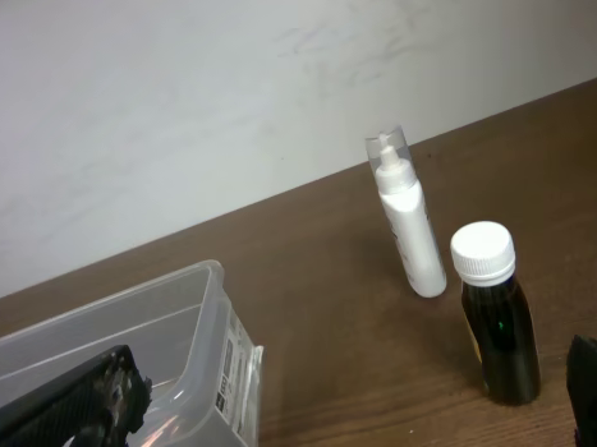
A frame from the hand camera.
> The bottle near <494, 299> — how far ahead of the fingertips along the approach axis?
9.7 cm.
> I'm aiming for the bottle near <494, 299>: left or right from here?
Right.
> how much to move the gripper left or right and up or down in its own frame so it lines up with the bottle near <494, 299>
7.8 cm right / 5.1 cm down.
